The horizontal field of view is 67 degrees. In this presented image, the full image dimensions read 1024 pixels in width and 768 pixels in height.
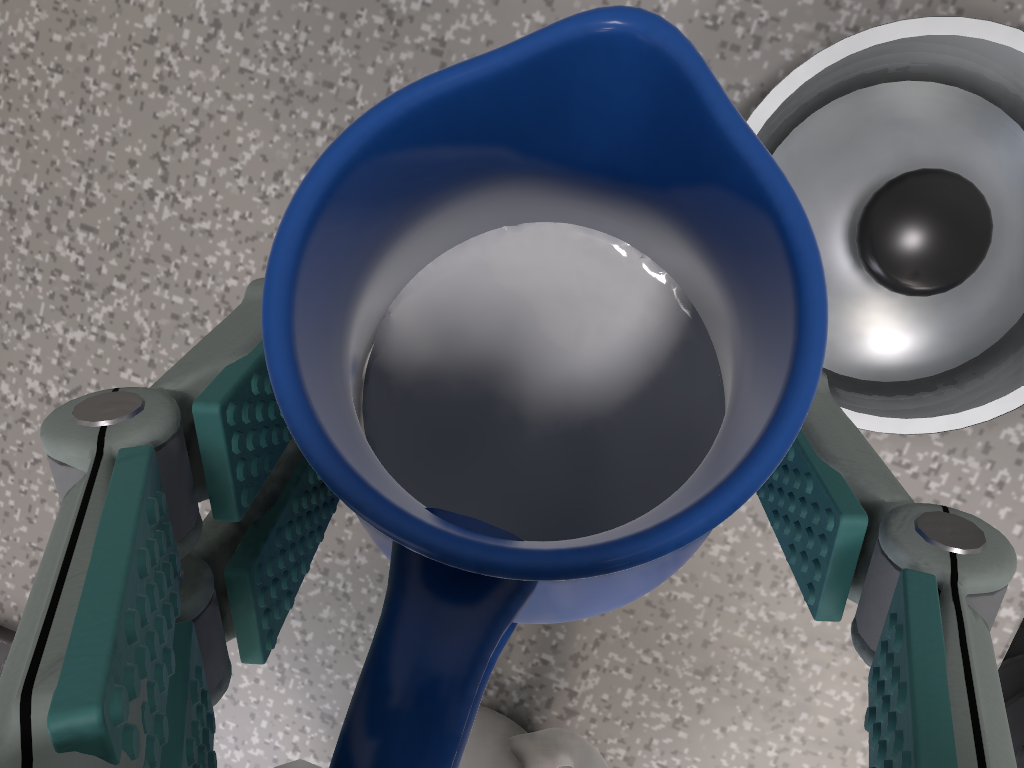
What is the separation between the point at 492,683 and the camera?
0.299m

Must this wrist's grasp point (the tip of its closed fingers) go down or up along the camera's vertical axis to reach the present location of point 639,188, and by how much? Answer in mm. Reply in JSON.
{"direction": "up", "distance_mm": 36}

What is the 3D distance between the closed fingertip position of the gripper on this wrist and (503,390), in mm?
16

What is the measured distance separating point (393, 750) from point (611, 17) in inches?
3.43

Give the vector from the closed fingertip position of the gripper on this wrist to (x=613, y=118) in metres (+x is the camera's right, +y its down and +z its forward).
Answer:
(0.010, -0.044, -0.028)

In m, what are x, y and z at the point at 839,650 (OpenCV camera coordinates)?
(0.117, 0.095, 0.278)

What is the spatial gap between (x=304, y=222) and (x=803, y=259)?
2.20 inches

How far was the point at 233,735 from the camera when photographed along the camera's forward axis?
318 mm

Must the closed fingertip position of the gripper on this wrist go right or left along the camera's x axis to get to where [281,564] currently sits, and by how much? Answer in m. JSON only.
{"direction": "left", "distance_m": 0.039}

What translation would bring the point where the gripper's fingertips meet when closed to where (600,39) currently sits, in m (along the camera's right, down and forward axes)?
(0.007, -0.051, -0.037)

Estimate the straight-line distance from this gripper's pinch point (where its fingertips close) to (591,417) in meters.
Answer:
0.016

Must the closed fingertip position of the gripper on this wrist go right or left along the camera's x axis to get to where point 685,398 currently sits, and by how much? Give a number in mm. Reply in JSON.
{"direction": "right", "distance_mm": 27}

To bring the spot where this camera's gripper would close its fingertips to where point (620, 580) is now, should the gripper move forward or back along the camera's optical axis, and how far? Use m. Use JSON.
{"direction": "back", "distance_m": 0.020}

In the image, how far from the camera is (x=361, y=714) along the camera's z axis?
0.271 feet

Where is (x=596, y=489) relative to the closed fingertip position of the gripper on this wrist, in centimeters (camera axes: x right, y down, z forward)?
(1.2, 1.2, 1.5)

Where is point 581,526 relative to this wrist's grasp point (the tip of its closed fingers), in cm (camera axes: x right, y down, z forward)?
(0.9, 1.9, 1.7)

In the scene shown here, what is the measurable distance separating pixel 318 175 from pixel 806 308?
2.23 inches

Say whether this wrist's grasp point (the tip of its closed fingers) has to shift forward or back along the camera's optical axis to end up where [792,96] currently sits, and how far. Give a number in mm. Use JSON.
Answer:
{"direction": "forward", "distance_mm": 96}

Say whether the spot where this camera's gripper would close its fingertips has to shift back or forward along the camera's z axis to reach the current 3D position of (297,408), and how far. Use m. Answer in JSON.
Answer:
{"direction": "back", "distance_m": 0.051}

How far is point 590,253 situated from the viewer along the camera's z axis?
138 millimetres
